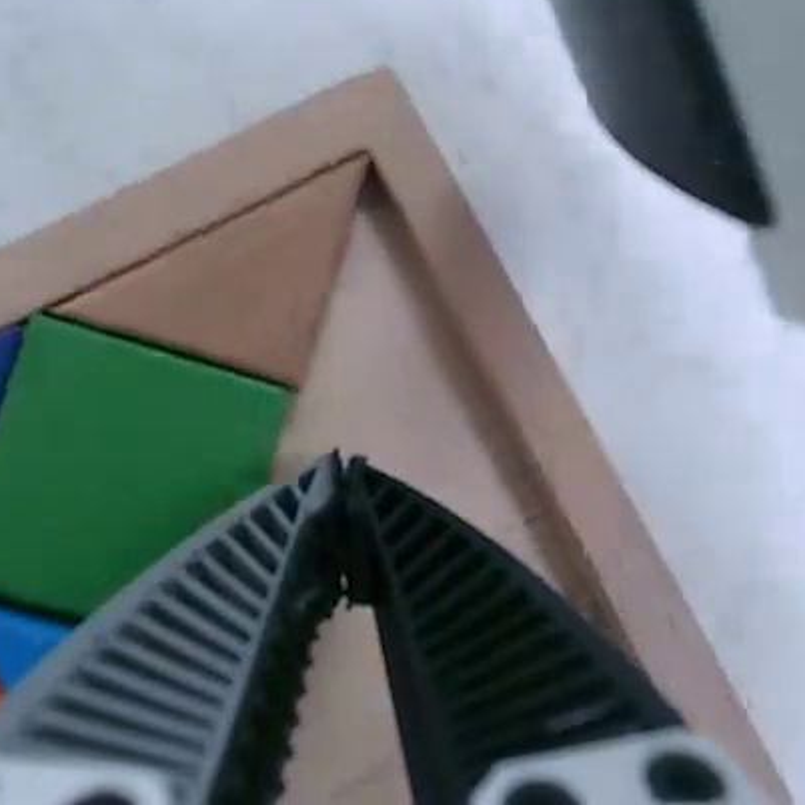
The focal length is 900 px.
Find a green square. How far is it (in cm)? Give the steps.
Pixel: (107, 455)
Endpoints: (74, 618), (160, 349)
Apparent span = sqrt((160 - 74)^2 + (618 - 349)^2) = 282 px
Actual span ≈ 3.7 cm
Depth = focal length * actual span / apparent span = 900 * 3.7 / 282 = 11.8 cm
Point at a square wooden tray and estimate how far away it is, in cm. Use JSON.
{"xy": [493, 275], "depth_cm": 13.5}
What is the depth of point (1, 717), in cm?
8.1
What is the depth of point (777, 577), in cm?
14.0
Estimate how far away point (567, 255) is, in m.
0.144
